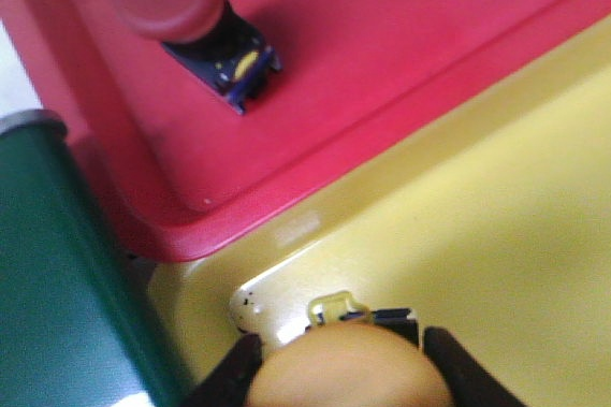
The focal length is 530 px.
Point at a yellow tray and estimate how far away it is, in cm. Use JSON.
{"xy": [523, 221], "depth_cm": 22.2}
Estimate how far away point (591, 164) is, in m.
0.222
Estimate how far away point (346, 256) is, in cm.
22.8
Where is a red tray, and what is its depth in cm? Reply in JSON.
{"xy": [380, 57], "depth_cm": 23.7}
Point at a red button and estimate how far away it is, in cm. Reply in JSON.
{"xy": [165, 12], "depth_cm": 16.9}
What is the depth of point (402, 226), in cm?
22.7
